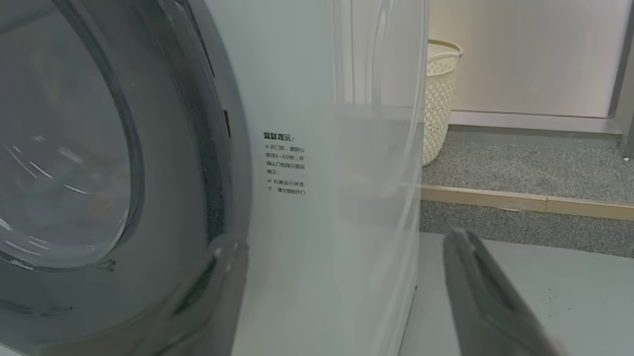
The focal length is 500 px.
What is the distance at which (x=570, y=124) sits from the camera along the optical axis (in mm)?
1111

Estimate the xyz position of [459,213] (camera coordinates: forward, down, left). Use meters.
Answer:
(0.999, 0.072, -0.287)

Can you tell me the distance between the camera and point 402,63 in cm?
52.1

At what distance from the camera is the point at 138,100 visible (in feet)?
1.116

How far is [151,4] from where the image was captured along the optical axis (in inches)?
11.48

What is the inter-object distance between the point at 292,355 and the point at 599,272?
0.734 metres

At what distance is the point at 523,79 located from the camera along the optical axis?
111.5 centimetres

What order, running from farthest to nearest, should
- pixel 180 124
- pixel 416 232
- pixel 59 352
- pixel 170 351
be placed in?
pixel 416 232 → pixel 59 352 → pixel 180 124 → pixel 170 351

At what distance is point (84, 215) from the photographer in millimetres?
559

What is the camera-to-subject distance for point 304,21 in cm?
30.7

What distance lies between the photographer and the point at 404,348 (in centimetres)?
78.2

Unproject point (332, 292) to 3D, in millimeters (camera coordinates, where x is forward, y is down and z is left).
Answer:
(393, 90, -12)

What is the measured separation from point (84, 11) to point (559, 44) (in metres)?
1.017

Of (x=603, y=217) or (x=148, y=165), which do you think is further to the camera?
(x=603, y=217)

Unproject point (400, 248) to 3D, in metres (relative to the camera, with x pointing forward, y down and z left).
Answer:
(0.656, 0.094, -0.109)

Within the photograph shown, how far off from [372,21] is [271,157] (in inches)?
5.37

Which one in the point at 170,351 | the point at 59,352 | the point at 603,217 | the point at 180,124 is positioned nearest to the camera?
the point at 170,351

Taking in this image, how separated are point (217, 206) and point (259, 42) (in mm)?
113

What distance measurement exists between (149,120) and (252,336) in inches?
8.28

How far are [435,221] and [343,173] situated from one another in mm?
695

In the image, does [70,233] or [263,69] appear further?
[70,233]

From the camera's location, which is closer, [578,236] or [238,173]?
[238,173]

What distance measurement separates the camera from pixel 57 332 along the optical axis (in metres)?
0.479
